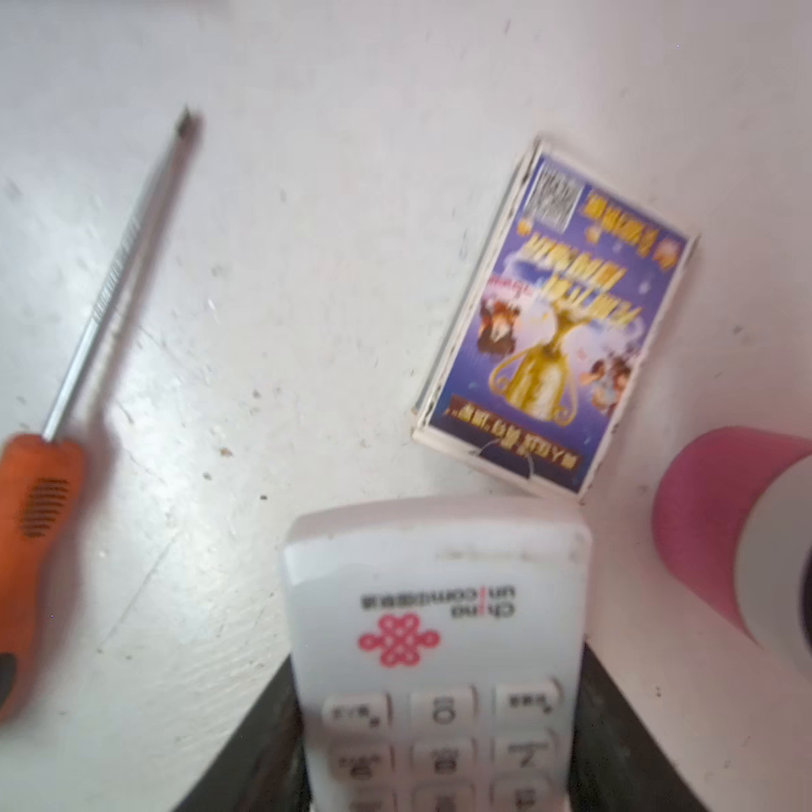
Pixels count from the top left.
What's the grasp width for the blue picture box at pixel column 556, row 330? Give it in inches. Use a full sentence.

The estimated width of the blue picture box at pixel column 556, row 330 is 2.3 inches.

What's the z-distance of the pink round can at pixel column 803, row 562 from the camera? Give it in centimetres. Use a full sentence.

The pink round can at pixel column 803, row 562 sits 11.1 centimetres from the camera.

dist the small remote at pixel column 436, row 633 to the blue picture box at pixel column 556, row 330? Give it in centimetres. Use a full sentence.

The small remote at pixel column 436, row 633 and the blue picture box at pixel column 556, row 330 sit about 9.3 centimetres from each other.

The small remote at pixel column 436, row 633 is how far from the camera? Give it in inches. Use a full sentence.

From where the picture was taken, the small remote at pixel column 436, row 633 is about 2.8 inches away.

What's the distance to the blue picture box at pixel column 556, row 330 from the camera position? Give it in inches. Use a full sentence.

Relative to the camera, the blue picture box at pixel column 556, row 330 sits at a depth of 5.4 inches.

